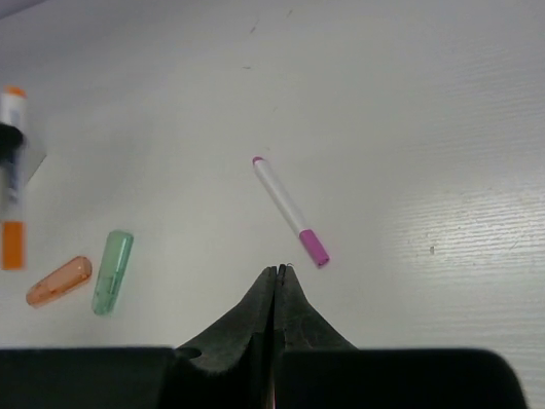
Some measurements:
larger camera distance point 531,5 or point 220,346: Point 531,5.
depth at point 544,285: 26 centimeters.
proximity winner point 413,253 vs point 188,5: Point 413,253.
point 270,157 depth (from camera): 39 centimeters.
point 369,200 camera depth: 33 centimeters.
